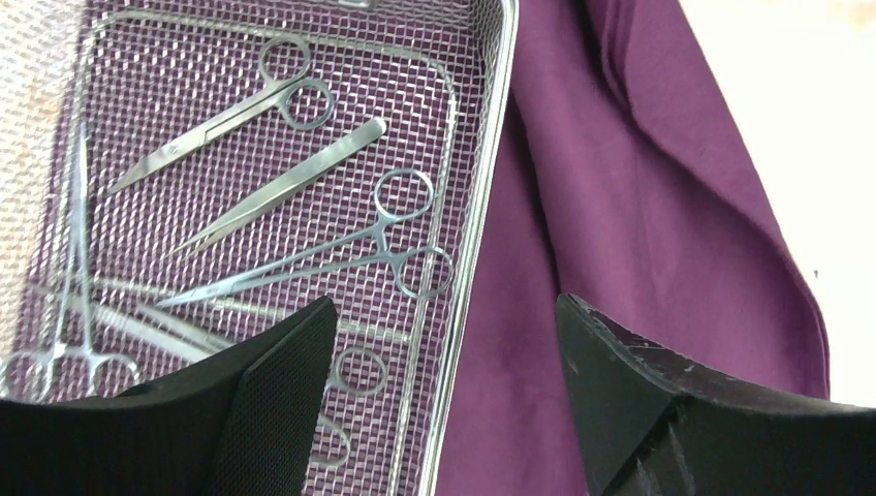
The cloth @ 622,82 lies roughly 162 millimetres from the fingertips.
